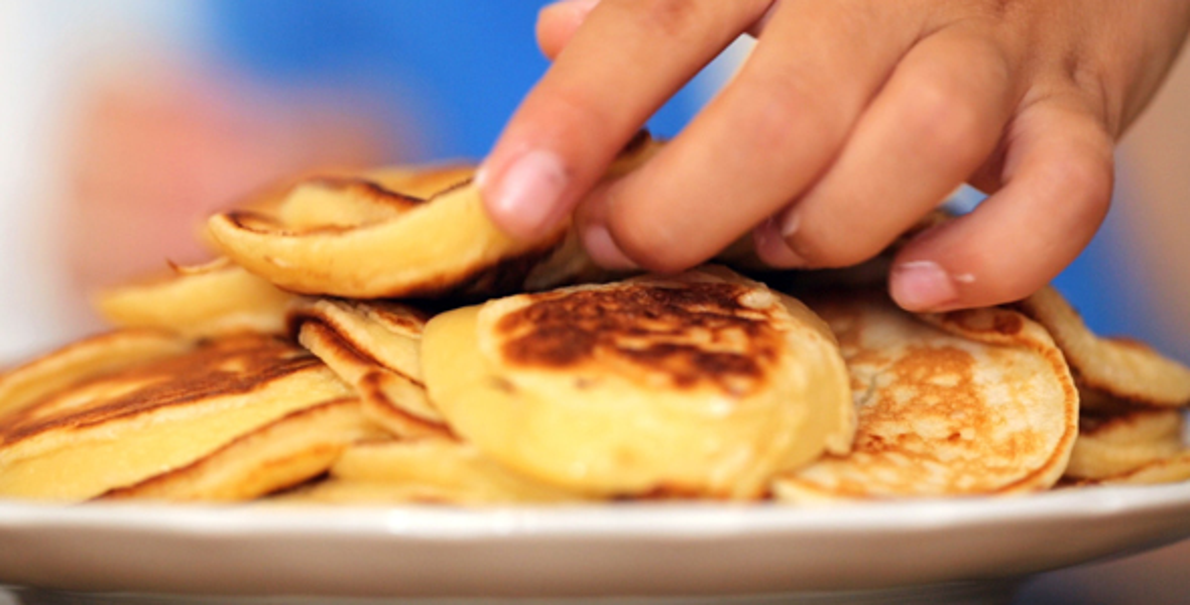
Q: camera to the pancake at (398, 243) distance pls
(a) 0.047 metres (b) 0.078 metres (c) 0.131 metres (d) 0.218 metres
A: (d)
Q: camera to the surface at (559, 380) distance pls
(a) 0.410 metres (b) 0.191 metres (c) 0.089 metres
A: (b)
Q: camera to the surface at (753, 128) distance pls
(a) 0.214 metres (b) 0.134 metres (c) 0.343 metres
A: (a)
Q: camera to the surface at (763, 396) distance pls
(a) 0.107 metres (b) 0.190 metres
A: (b)
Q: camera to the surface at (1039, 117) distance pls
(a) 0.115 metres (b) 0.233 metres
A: (b)
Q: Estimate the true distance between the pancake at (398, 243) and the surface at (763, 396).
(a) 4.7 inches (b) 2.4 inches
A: (b)
